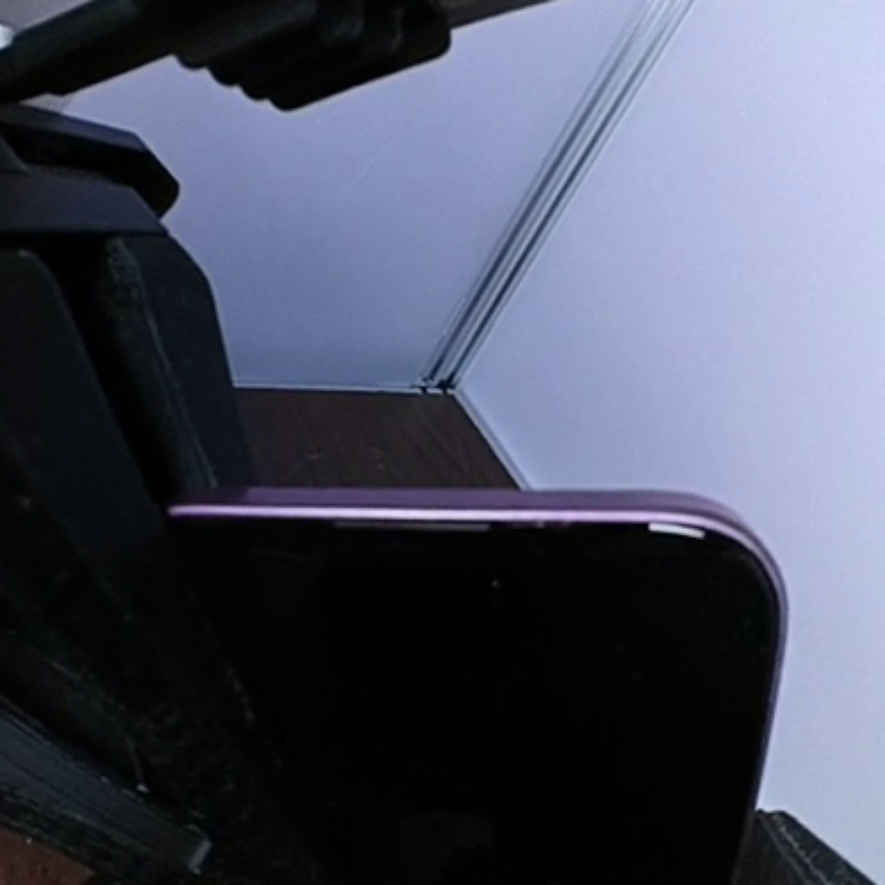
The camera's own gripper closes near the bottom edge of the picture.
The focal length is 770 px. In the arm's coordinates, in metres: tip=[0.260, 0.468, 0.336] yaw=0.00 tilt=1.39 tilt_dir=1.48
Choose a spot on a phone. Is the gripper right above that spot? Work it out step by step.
Phone: pixel (515, 678)
Spot straight below the gripper: (461, 870)
Offset right in the picture ~ -0.012 m (measured parallel to the ground, though from here the point appears right of the landing spot)
Offset up in the picture ~ 0.003 m
Picture right, in the arm's axes = (cos(yaw), sin(yaw)) = (cos(0.00), sin(0.00)) = (1.000, 0.000)
Picture up, in the arm's axes = (-sin(yaw), cos(yaw)) = (0.000, 1.000)
Move = offset right * picture right + offset up * picture up = -0.012 * (1.000, 0.000) + 0.003 * (0.000, 1.000) = (-0.012, 0.003) m
Goal = tip + move = (0.260, 0.468) + (-0.012, 0.003) = (0.248, 0.471) m
Length of the move = sqrt((-0.012)**2 + 0.003**2) = 0.012 m
Lined up (within 0.02 m)? 0.012 < 0.02, so yes
